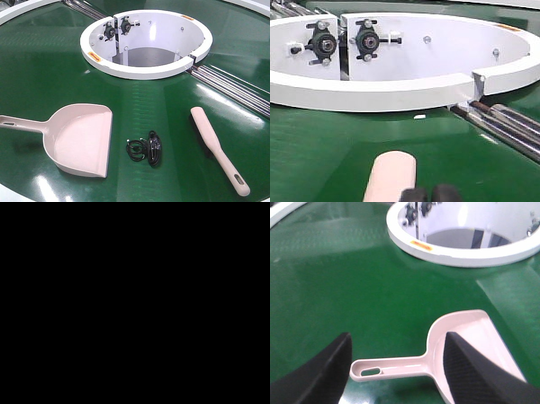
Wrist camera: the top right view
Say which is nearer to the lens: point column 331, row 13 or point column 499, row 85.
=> point column 499, row 85
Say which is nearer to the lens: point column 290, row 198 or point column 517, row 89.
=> point column 290, row 198
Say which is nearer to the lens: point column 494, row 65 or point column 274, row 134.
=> point column 274, row 134
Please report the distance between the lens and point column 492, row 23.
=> around 1065 mm
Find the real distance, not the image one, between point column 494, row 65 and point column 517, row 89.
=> around 288 mm
